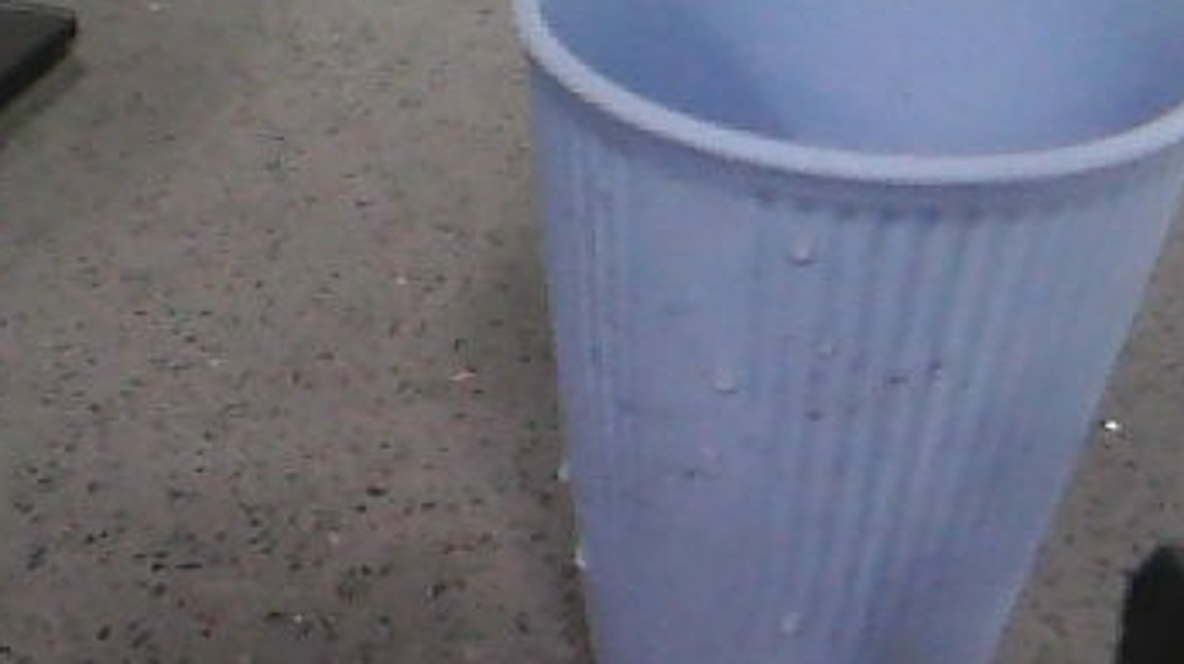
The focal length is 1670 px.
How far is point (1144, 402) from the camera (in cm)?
30.9
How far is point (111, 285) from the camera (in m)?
0.34
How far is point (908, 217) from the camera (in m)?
0.17
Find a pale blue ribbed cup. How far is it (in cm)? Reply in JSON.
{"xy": [894, 224], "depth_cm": 16.6}
